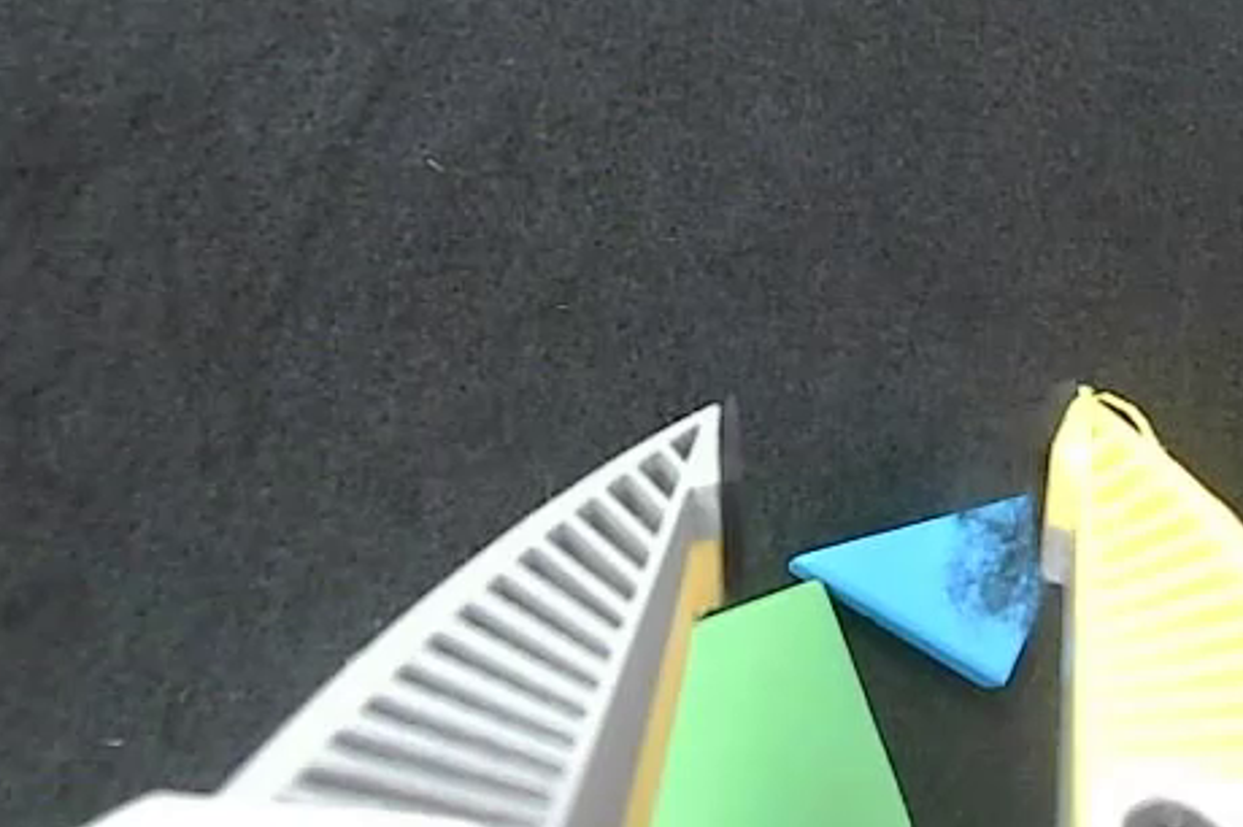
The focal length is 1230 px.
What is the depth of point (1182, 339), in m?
0.21
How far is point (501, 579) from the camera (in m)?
0.10
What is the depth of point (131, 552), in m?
0.17
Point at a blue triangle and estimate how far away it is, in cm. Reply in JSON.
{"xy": [928, 587], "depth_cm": 17.6}
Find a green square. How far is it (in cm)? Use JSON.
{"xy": [766, 771], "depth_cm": 15.9}
